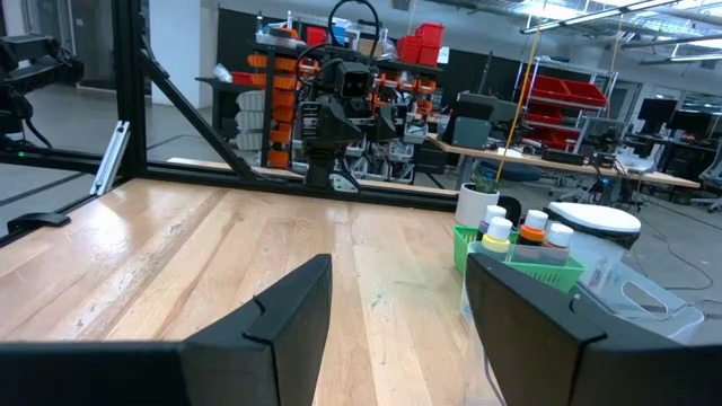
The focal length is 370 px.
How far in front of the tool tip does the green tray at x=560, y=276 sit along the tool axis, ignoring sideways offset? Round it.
Roughly 30 centimeters.

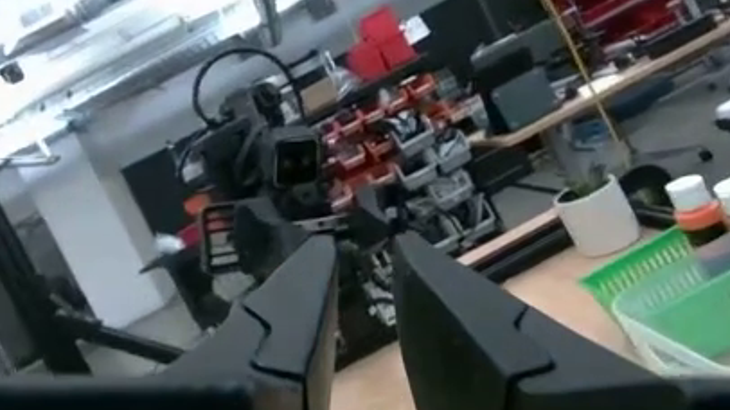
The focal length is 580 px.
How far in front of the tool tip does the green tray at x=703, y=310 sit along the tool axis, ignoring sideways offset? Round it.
Roughly 25 centimeters.

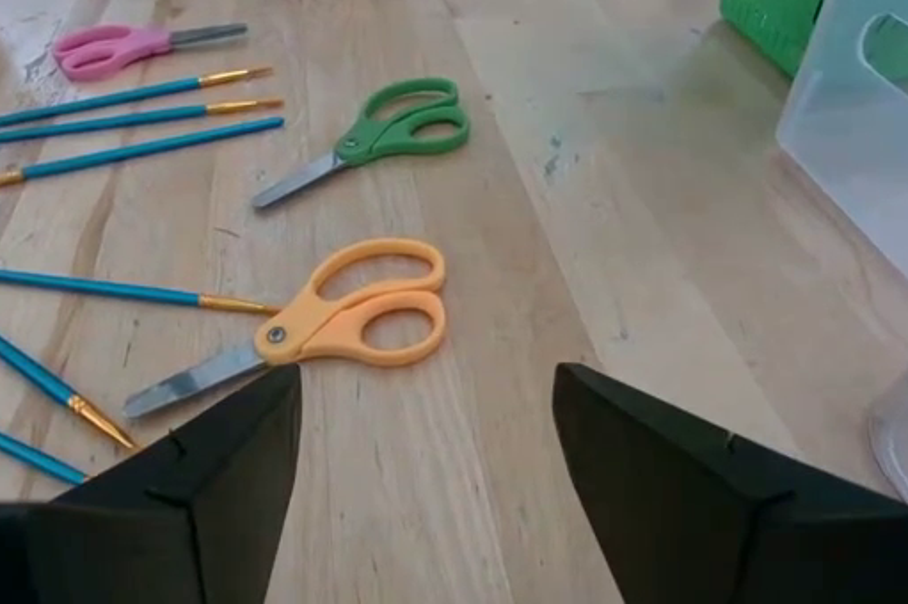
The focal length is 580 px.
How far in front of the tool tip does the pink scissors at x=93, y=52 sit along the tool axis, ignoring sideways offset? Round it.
Roughly 28 centimeters.

